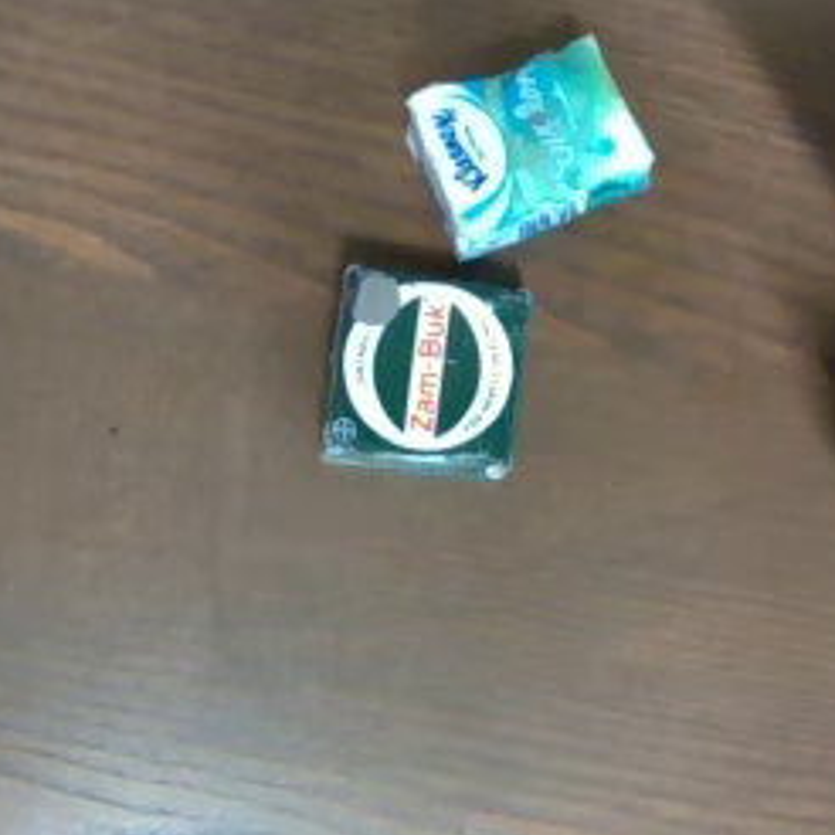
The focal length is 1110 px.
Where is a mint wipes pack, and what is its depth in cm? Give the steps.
Position in the image: (524, 140)
Endpoints: (431, 182), (622, 102)
Apparent size = √((622 − 431)² + (182 − 102)²) = 207 px
True size ≈ 6.9 cm
Depth = focal length × true size / apparent size = 1110 × 6.9 / 207 = 37.0 cm
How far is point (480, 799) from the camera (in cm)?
37.7
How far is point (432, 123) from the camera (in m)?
0.36
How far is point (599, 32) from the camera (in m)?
0.40
